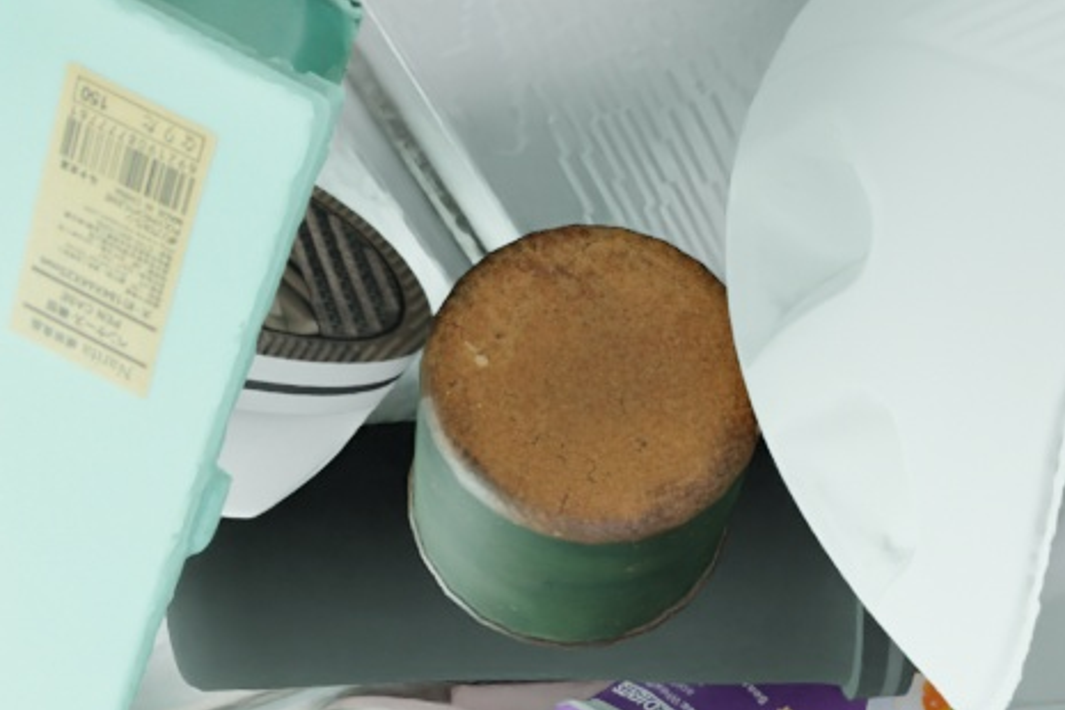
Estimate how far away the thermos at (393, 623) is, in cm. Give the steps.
Opposite edges: (168, 647), (900, 652)
True span across the line of sight ≈ 21.3 cm
Apparent span = sqrt((900 - 168)^2 + (652 - 647)^2) = 732 px
Focal length ≈ 2100 px
Depth = focal length * true span / apparent span = 2100 * 21.3 / 732 = 61.1 cm
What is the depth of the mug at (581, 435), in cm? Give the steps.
Opposite edges: (581, 226), (581, 644)
True span across the line of sight ≈ 10.4 cm
Apparent span = 644 - 226 = 418 px
Depth = focal length * true span / apparent span = 2100 * 10.4 / 418 = 52.2 cm
